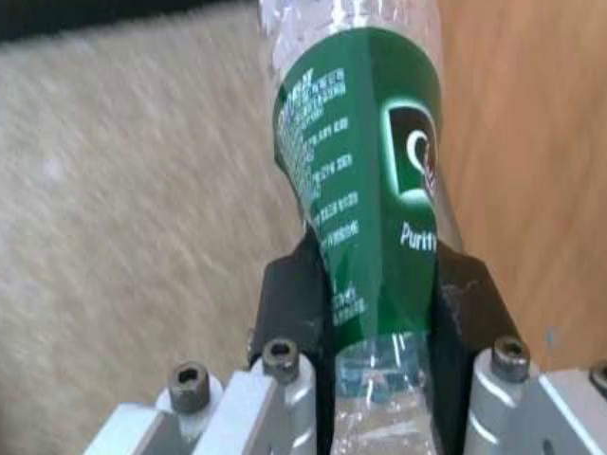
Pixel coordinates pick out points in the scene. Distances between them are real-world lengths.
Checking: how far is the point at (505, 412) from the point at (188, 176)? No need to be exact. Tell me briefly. Around 309 millimeters.
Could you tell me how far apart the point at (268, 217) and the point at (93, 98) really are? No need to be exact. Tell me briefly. That's roughly 168 millimeters.
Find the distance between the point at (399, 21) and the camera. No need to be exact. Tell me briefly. The camera is 113 millimeters from the point at (399, 21).
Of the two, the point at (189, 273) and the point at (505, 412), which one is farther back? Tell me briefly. The point at (189, 273) is more distant.
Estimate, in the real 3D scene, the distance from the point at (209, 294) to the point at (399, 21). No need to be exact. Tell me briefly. Looks like 239 millimeters.
